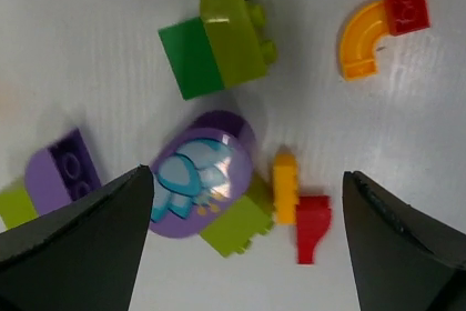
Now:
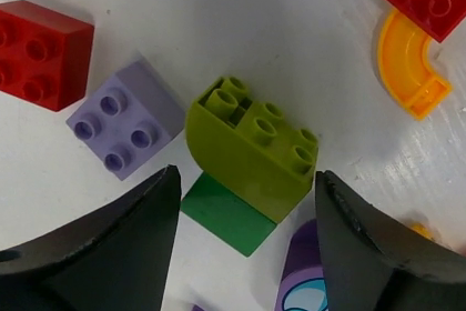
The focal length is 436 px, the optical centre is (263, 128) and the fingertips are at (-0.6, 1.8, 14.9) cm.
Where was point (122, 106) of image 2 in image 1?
out of view
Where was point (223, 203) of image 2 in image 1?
[199, 54]
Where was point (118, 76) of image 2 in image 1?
out of view
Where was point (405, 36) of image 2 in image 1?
[371, 22]
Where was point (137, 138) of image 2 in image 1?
out of view
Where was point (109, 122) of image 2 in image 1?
out of view
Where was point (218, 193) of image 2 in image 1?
[200, 43]
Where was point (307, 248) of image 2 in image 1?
[223, 118]
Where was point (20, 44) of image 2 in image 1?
out of view
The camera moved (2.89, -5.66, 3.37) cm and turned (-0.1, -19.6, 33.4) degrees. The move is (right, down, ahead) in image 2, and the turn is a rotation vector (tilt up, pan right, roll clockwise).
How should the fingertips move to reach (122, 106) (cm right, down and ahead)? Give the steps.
In image 1: out of view, so can't triangulate
Estimated depth ≈ 15.4 cm
Right of the camera = (x − centre x) × depth ÷ focal length = (122 − 263) × 15.4 ÷ 436 = -5.0 cm
Down from the camera = (y − centre y) × depth ÷ focal length = (106 − 128) × 15.4 ÷ 436 = -0.8 cm
Offset = (right, down, depth) − fingertips = (-5.0, -0.8, 15.4) − (-0.6, 1.8, 14.9) = (-4.4, -2.6, 0.5) cm
Between the fingers? no
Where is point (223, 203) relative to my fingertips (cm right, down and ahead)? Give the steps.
In image 1: (199, 54)
Lens distortion: small
With the camera's turn undone = (199, 54) rotated by (0.1, 19.6, -33.4) degrees = (311, 59)
Shift in y = 59 − 203 = -144 px
Pixels from centre = 59 − 128 = -69 px
Depth = (focal length × move down − pixels from centre × move ahead) ÷ shift = (436 × (-5.66) − (-69) × 3.37) ÷ (-144) = (-2467.76 − (-232.53)) ÷ (-144) = -2235.23 ÷ (-144) = 15.5 cm
Right of the camera = (x − centre x) × depth ÷ focal length = (223 − 263) × 15.5 ÷ 436 = -1.4 cm
Down from the camera = (y − centre y) × depth ÷ focal length = (203 − 128) × 15.5 ÷ 436 = 2.7 cm
Offset = (right, down, depth) − fingertips = (-1.4, 2.7, 15.5) − (-0.6, 1.8, 14.9) = (-0.8, 0.9, 0.6) cm
Between the fingers? maybe
